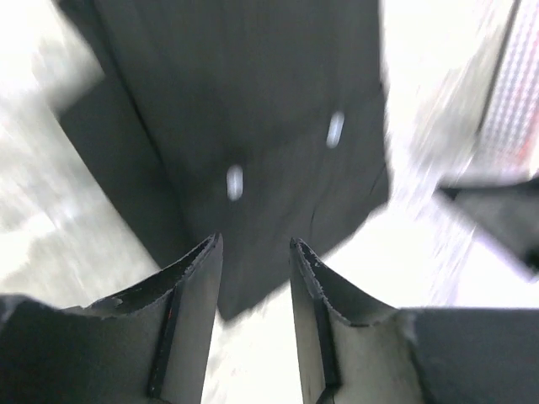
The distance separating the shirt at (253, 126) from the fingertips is 11 cm.
